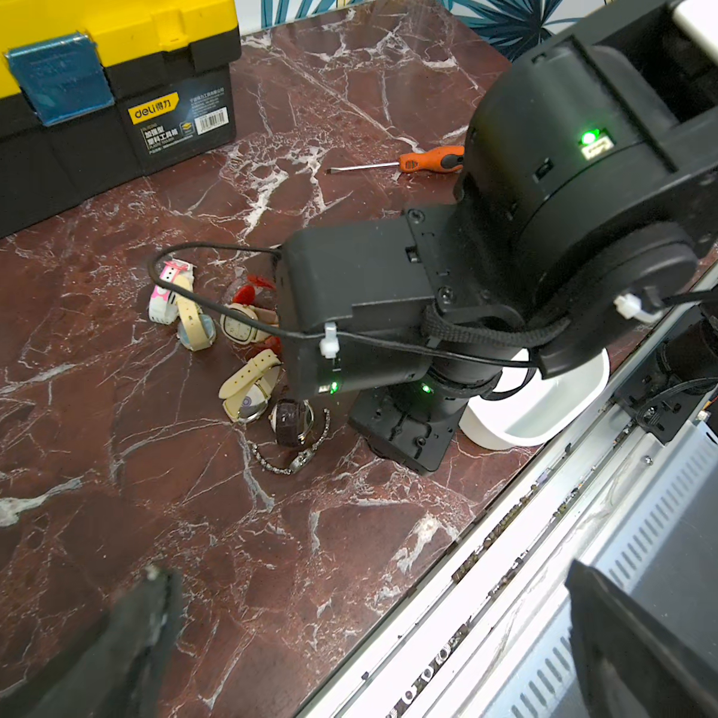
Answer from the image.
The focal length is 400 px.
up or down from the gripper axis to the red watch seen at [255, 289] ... down
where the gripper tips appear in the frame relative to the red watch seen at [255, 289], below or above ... below
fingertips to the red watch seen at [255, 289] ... 384 mm
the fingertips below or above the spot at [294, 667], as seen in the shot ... above
